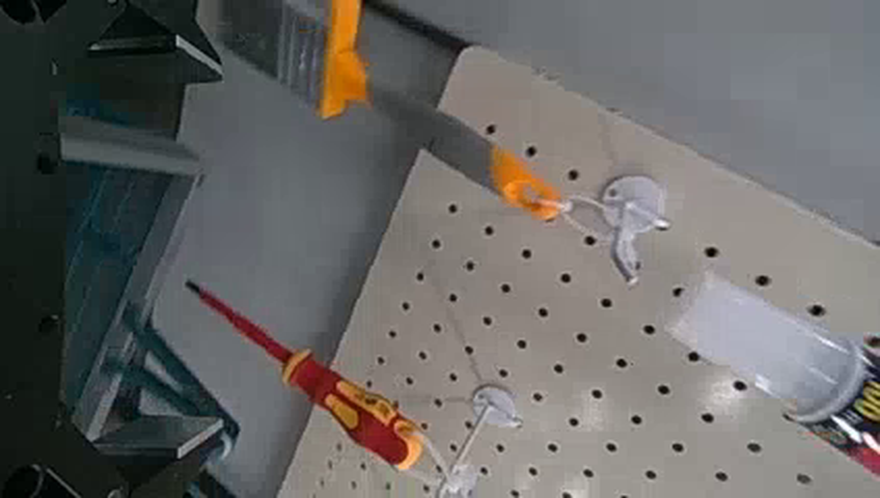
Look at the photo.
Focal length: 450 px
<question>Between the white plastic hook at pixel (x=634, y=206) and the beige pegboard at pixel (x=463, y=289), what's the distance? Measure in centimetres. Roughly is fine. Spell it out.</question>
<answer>twelve centimetres</answer>
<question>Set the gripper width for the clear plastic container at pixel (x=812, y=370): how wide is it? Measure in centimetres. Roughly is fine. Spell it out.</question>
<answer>three centimetres</answer>
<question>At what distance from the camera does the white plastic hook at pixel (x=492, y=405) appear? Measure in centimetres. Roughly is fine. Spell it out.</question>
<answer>thirty-three centimetres</answer>
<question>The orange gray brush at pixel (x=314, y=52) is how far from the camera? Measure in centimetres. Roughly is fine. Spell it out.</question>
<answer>twenty-three centimetres</answer>
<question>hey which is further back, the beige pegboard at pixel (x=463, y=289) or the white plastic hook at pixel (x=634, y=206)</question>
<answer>the beige pegboard</answer>
